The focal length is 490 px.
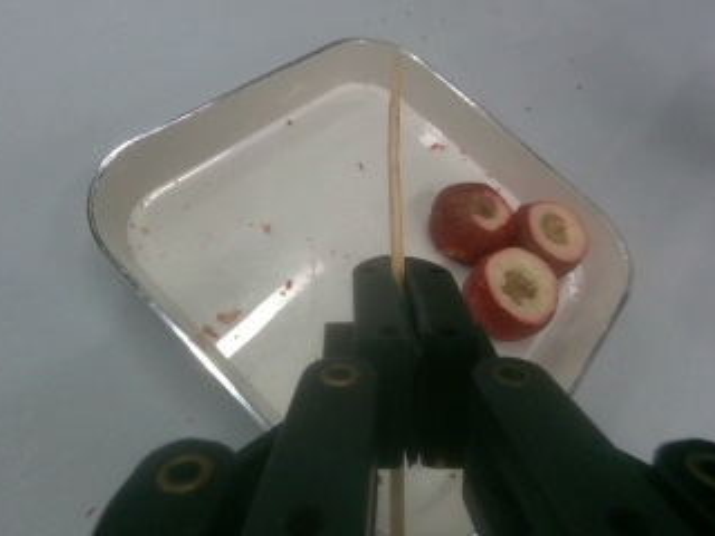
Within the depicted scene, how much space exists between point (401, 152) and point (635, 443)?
13.8cm

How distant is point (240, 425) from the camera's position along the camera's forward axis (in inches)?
5.36

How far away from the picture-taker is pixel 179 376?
13.8 centimetres

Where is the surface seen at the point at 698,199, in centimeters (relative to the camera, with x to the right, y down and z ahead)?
(17.4, -3.5, 24.8)

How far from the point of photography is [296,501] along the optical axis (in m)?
0.050

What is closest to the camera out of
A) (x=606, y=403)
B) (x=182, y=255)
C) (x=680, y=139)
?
(x=182, y=255)

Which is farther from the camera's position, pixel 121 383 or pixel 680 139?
pixel 680 139

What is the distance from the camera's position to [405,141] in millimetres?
203

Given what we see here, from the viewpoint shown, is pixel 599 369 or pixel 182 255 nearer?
pixel 182 255

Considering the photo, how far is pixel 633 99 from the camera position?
276mm

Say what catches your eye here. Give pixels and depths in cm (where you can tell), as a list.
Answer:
- slices (510,253): 16.6 cm
- tray floor (246,224): 16.3 cm
- skewer (394,157)

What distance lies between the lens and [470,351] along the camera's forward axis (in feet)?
0.255

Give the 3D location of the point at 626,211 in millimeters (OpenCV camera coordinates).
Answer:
(126, -27, 228)

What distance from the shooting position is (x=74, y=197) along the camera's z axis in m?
0.154

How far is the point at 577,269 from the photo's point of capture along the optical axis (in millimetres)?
196

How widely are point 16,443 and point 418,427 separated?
0.106 metres

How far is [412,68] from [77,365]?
0.169 m

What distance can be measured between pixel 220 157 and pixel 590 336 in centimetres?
14.4
